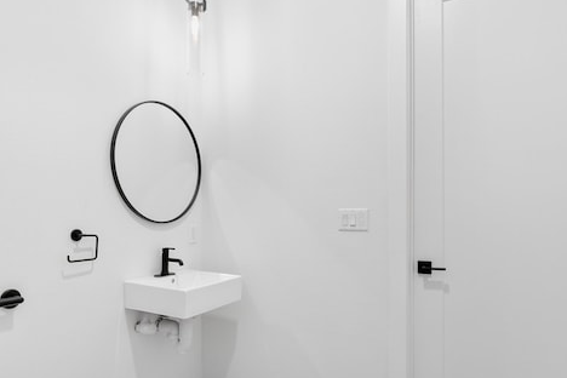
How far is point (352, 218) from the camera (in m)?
2.017
